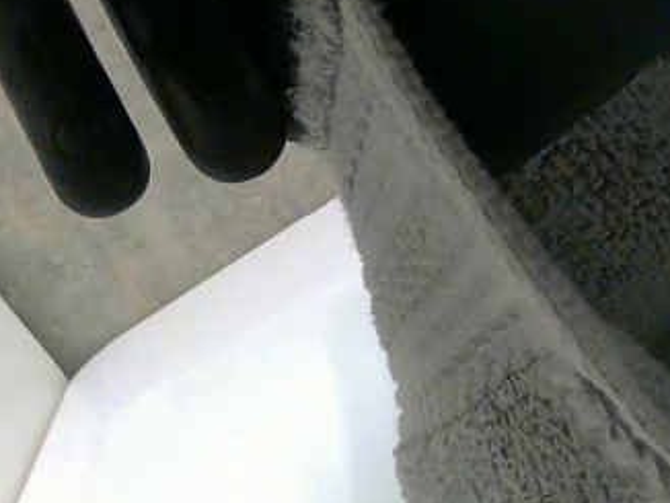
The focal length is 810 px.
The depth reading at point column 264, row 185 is 68cm.
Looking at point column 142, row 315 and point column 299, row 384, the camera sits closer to point column 299, row 384.
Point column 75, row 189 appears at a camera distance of 13cm.
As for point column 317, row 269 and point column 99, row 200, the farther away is point column 317, row 269.
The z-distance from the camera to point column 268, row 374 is 46cm.
